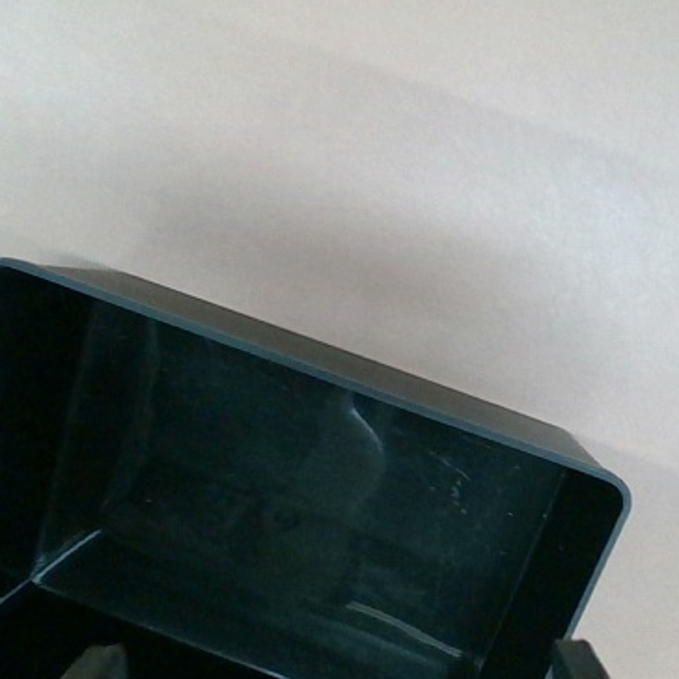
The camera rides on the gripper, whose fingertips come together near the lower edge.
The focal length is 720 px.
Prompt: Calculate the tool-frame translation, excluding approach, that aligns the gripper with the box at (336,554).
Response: left by 0.8 in / down by 3.1 in

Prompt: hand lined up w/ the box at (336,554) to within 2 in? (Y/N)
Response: N

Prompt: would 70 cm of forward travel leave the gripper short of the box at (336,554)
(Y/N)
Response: N

